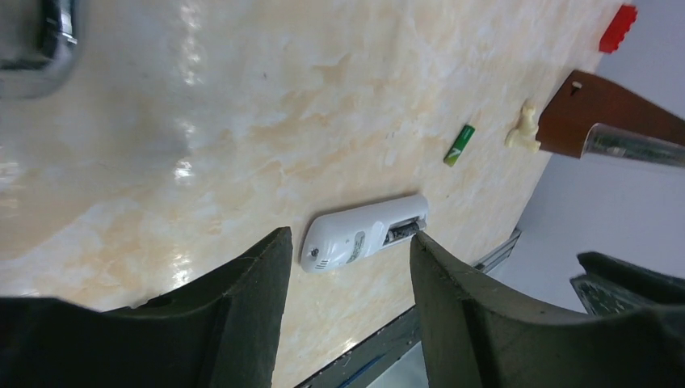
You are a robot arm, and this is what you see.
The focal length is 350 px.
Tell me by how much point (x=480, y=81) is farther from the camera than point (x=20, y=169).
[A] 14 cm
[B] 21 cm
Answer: [B] 21 cm
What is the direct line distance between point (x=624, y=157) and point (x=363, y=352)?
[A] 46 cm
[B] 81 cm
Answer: [A] 46 cm
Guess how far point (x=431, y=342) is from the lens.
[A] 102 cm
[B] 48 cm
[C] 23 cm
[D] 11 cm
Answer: [D] 11 cm
